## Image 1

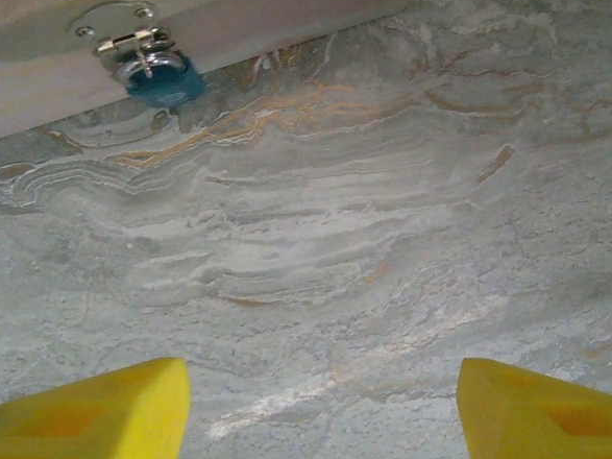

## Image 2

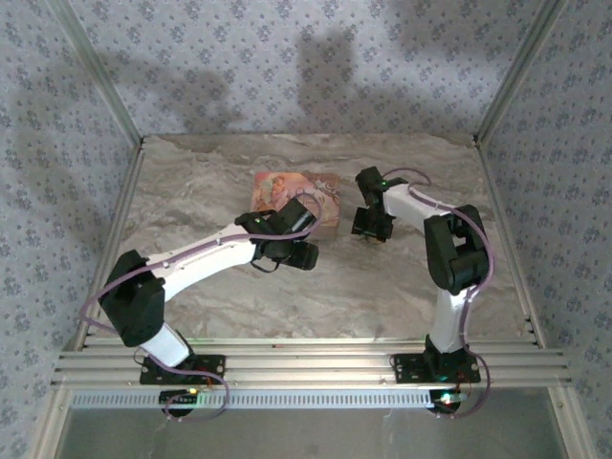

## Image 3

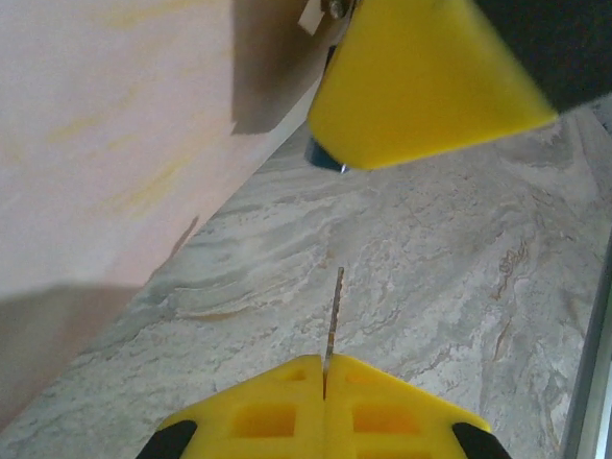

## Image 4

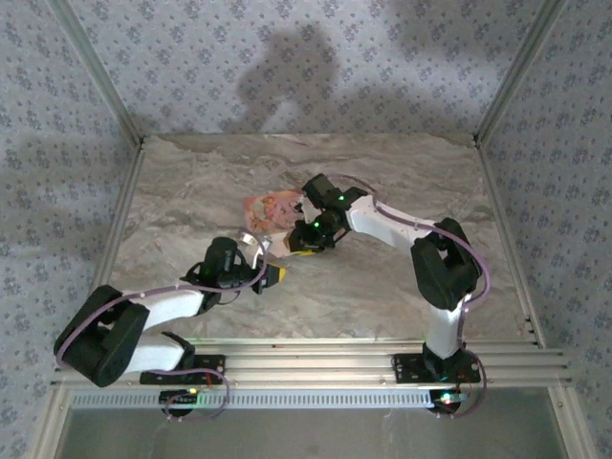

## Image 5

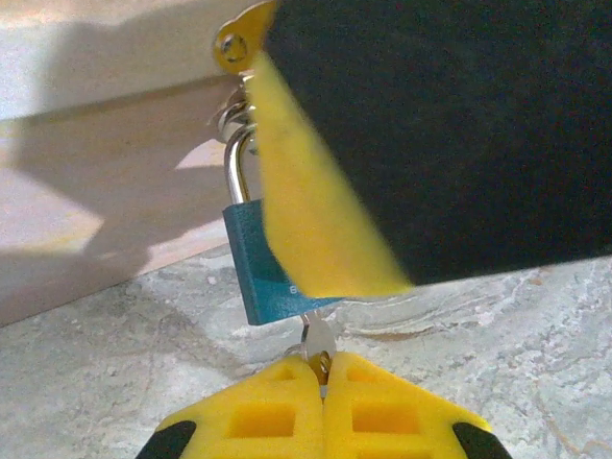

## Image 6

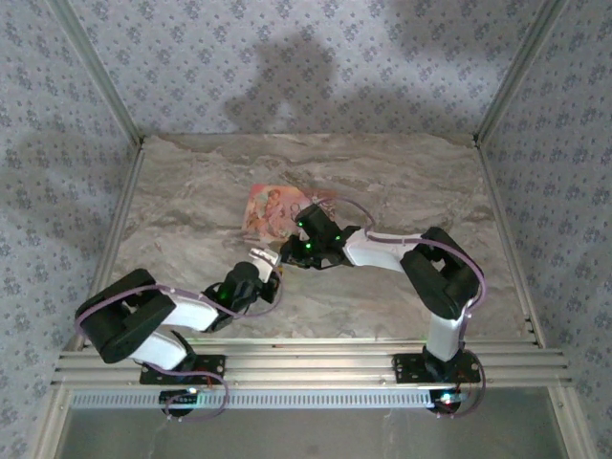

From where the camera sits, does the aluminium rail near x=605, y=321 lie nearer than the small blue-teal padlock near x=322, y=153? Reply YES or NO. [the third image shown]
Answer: NO
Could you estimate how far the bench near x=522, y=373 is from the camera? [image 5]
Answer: 123 mm
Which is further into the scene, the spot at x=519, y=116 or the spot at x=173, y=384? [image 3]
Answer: the spot at x=173, y=384
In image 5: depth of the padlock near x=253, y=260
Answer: 76 mm
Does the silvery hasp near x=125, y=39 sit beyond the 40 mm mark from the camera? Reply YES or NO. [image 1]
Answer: YES
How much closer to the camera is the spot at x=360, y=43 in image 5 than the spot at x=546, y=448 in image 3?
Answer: 179 mm
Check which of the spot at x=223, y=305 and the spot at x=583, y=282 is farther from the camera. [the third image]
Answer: the spot at x=583, y=282
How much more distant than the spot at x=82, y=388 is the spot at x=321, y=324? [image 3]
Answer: 54 mm
